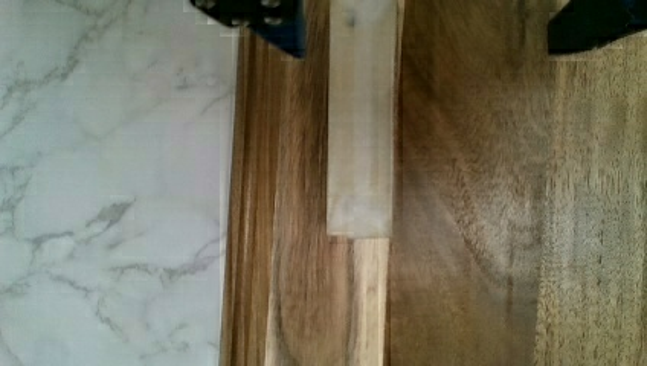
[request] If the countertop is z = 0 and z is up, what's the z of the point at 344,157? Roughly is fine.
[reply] Around 5 cm
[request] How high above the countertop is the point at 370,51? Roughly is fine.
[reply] Around 4 cm
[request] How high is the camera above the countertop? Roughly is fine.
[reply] Around 26 cm
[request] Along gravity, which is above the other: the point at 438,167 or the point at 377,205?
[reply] The point at 377,205
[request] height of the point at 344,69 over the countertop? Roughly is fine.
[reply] Around 5 cm
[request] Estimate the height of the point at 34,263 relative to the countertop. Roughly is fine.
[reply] Around 0 cm
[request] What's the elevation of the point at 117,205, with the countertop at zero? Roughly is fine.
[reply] Around 0 cm
